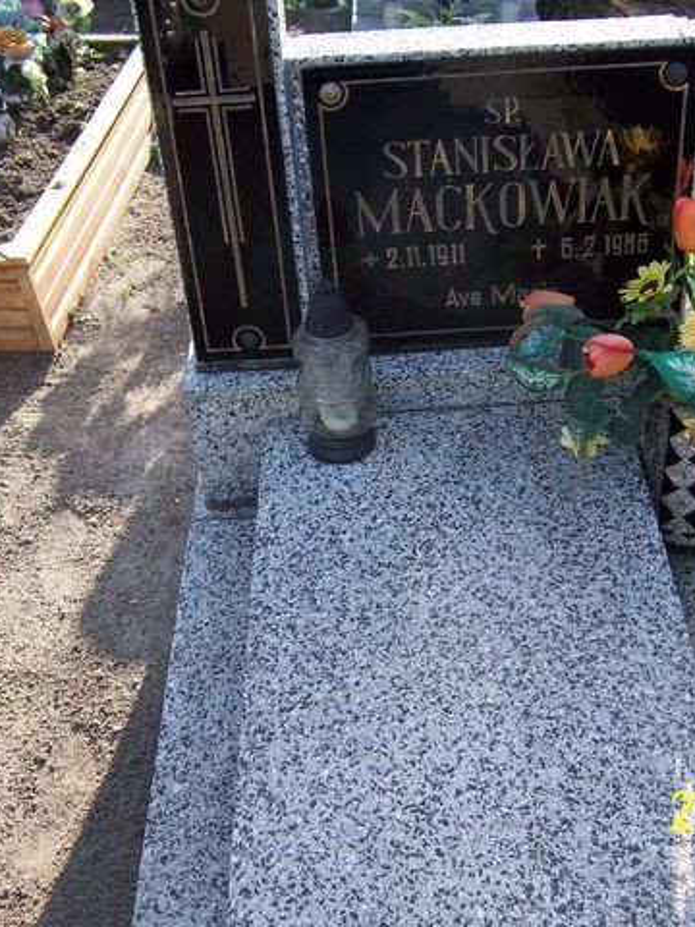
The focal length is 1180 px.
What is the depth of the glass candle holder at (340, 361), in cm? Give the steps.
Opposite edges: (327, 281), (342, 464)
Actual size ≈ 27.8 cm
Size in the image = √((342 − 327)² + (464 − 281)²) = 184 px
Distance = focal length × actual size / size in the image = 1180 × 27.8 / 184 = 178.3 cm
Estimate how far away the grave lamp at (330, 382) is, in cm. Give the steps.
Opposite edges: (326, 281), (341, 463)
Actual size ≈ 27.7 cm
Size in the image = √((341 − 326)² + (463 − 281)²) = 183 px
Distance = focal length × actual size / size in the image = 1180 × 27.7 / 183 = 178.6 cm
